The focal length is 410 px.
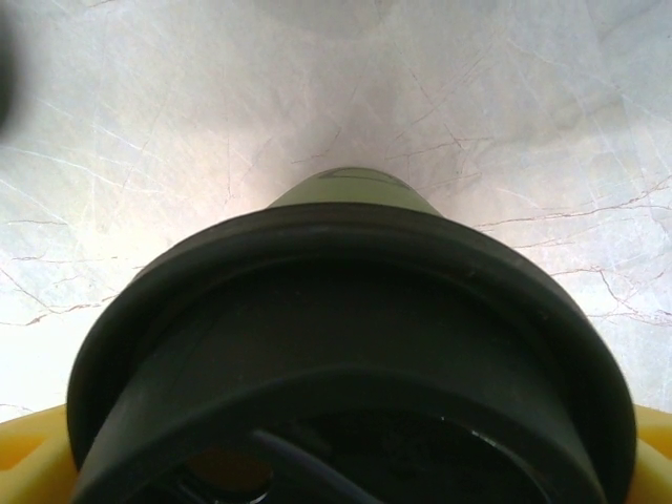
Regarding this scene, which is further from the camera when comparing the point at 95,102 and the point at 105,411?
the point at 95,102

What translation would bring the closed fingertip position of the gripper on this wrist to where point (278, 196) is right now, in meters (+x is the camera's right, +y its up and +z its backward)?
(-0.022, 0.057, -0.068)

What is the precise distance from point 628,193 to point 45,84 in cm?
22.0

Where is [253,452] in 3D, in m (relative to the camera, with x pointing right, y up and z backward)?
(-0.009, -0.023, -0.047)

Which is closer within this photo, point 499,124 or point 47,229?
point 499,124

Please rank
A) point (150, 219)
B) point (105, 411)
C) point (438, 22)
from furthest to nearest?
point (150, 219)
point (438, 22)
point (105, 411)

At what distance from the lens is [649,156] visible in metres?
0.148

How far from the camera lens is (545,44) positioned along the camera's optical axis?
0.448 ft

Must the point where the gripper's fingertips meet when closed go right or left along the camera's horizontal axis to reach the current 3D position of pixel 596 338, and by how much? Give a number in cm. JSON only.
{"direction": "right", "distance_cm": 3.2}

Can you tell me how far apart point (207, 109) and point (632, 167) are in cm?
15.7

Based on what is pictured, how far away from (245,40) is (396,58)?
52 mm

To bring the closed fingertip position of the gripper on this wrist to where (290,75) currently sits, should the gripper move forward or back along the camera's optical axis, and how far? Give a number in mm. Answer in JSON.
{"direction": "forward", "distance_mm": 51}

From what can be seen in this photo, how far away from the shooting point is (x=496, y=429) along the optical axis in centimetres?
4.1

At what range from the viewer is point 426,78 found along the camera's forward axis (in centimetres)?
14.2

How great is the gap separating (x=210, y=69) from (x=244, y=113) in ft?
0.060

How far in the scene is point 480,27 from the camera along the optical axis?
0.136 meters

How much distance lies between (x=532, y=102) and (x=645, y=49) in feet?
0.122

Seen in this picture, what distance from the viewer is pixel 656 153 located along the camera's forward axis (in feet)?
0.485

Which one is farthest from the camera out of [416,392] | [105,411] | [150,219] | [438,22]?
[150,219]

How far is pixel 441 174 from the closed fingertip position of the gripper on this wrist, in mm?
98

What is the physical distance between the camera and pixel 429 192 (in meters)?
0.157

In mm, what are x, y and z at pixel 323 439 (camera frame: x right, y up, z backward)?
(-1, -22, -48)

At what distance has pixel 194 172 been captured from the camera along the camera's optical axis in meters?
0.159

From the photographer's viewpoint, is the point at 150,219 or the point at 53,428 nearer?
the point at 53,428

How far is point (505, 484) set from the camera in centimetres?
5.1

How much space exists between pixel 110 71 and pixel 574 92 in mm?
164

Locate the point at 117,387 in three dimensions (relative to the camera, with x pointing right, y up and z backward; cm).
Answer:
(-3.4, -2.1, -6.5)
